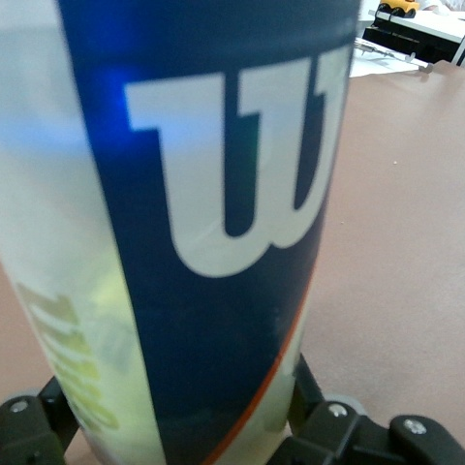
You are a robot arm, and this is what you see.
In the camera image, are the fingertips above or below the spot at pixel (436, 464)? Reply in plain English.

The fingertips appear above the spot at pixel (436, 464) in the camera image.

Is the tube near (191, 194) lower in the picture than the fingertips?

No.

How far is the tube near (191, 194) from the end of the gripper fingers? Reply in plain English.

Around 4.7 in, I'd say.

